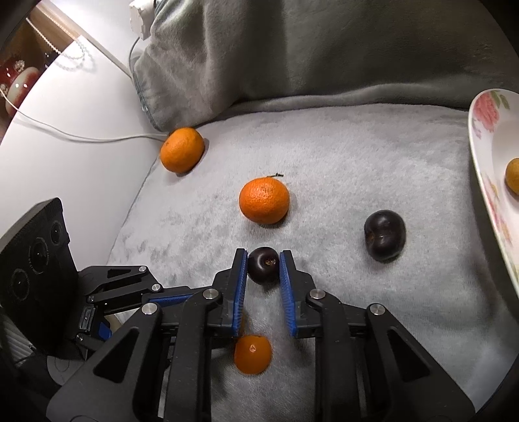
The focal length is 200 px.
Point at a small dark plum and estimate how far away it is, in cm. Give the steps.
Location: (263, 269)
Opposite edges: (263, 246), (263, 285)
Apparent size = 285 - 246 = 39 px
Real size ≈ 2.5 cm
Distance = focal length * real size / apparent size = 200 * 2.5 / 39 = 12.8 cm
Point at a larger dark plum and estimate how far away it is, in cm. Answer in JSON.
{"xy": [385, 234], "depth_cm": 8.7}
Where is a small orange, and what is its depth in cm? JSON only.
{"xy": [252, 354], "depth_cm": 9.5}
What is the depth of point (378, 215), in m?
0.094
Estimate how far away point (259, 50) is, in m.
0.167
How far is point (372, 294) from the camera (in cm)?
9.1
